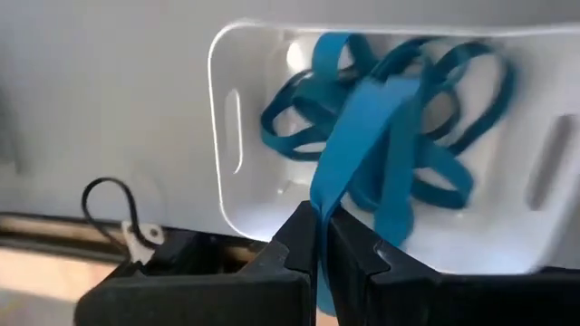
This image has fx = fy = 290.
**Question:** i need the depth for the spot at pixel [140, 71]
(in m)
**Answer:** Looks like 0.266 m.

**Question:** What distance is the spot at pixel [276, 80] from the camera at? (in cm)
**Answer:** It's roughly 24.1 cm from the lens.

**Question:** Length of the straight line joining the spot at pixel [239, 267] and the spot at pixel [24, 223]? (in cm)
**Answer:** It's about 28.2 cm.

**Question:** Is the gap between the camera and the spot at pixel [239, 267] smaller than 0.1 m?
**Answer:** Nope.

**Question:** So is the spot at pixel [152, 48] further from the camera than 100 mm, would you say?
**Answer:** Yep.

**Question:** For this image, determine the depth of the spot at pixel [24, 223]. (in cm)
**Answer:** Depth: 36.1 cm.

